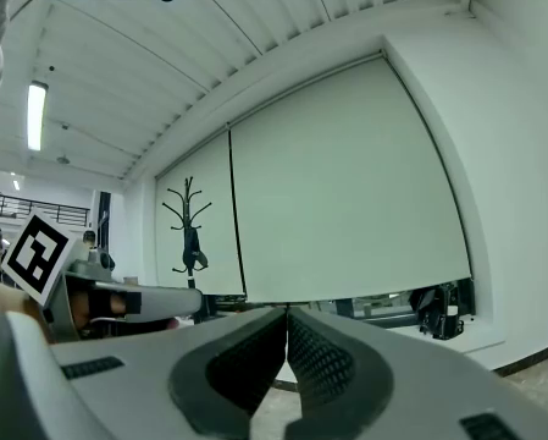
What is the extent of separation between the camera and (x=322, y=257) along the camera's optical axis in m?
1.27

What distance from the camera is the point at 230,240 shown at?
5.768ft

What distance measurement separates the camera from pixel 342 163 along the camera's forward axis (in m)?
1.26

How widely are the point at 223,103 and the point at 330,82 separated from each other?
41.96 inches

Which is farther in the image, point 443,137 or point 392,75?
point 392,75

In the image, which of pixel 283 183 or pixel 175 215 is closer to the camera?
pixel 283 183

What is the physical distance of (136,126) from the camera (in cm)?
202.9

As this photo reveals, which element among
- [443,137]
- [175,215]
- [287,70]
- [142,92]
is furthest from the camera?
[175,215]

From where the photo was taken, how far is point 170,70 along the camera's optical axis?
1.44 meters

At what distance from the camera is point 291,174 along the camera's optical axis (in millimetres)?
1475

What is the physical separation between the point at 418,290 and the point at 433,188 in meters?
0.69

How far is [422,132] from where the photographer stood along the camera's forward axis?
0.96 m

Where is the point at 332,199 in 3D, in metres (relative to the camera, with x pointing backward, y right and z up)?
(-1.273, 0.419, 0.146)

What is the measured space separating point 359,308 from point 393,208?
91.2 centimetres

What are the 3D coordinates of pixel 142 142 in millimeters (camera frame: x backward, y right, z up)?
(-2357, -1991, 1145)

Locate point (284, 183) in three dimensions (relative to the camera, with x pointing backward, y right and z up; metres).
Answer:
(-1.496, 0.088, 0.297)

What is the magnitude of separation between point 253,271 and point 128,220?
9.156 feet

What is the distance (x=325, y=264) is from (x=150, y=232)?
8.615ft

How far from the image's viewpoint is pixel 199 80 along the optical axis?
5.411 ft

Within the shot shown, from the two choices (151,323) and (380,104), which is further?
(380,104)

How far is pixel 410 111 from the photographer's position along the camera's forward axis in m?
1.01

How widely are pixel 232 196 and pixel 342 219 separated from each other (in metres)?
1.08

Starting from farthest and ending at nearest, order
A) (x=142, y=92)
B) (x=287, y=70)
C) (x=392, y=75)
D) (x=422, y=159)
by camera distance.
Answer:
(x=142, y=92)
(x=287, y=70)
(x=392, y=75)
(x=422, y=159)
